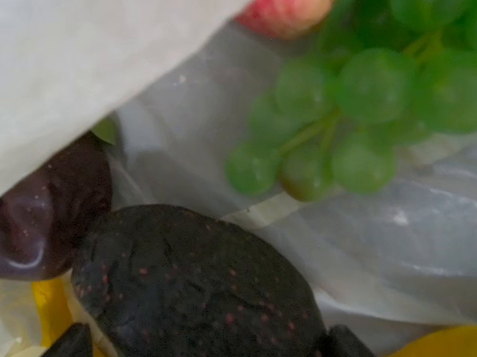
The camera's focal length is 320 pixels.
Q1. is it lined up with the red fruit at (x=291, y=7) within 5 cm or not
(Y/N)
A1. N

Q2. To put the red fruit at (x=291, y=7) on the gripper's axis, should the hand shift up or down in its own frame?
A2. up

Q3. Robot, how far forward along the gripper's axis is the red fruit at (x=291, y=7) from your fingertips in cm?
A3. 2.3 cm

